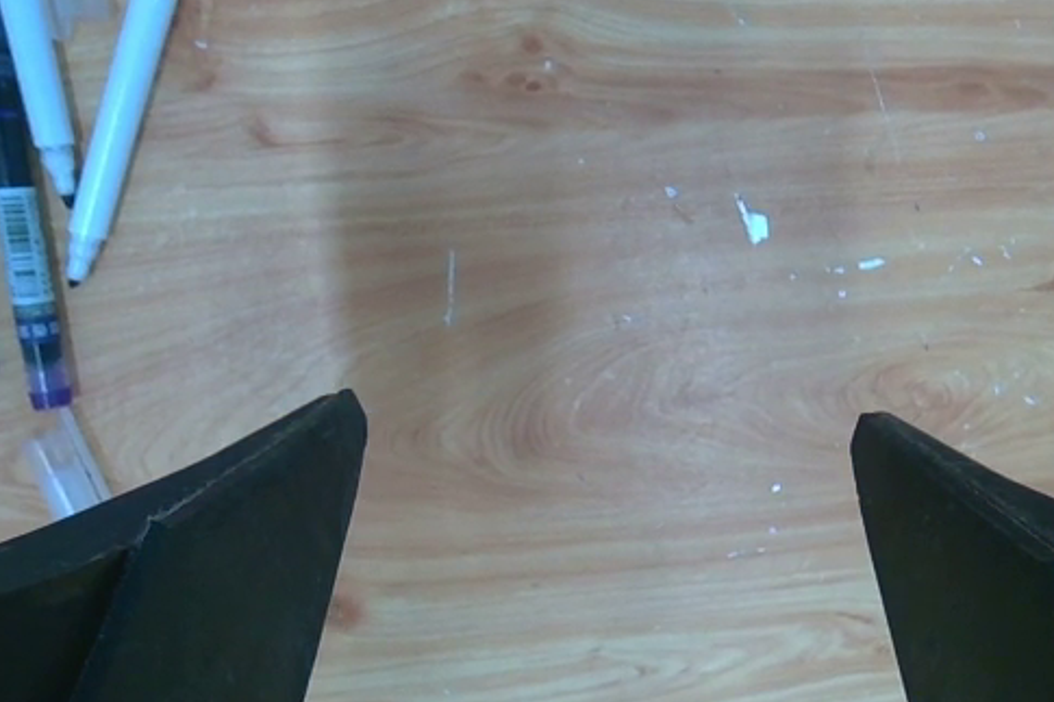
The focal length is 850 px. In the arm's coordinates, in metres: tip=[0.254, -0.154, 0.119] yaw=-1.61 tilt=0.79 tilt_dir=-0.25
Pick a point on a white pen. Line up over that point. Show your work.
White pen: at (148, 16)
Where the gripper would land: (538, 339)
Offset right in the image ≈ -0.100 m
Offset up in the image ≈ 0.085 m
Image right, in the arm's axes = (cos(yaw), sin(yaw)) = (cos(-1.61), sin(-1.61)) = (-0.039, -0.999)
Image up, in the arm's axes = (-sin(yaw), cos(yaw)) = (0.999, -0.039)
Move = offset right × image right + offset up × image up = -0.100 × (-0.039, -0.999) + 0.085 × (0.999, -0.039) = (0.089, 0.097) m
Goal = tip + move = (0.254, -0.154) + (0.089, 0.097) = (0.343, -0.057) m
Distance to move = √(0.089² + 0.097²) = 0.132 m
Already lined up (within 0.02 m)? 0.132 ≥ 0.02, so no
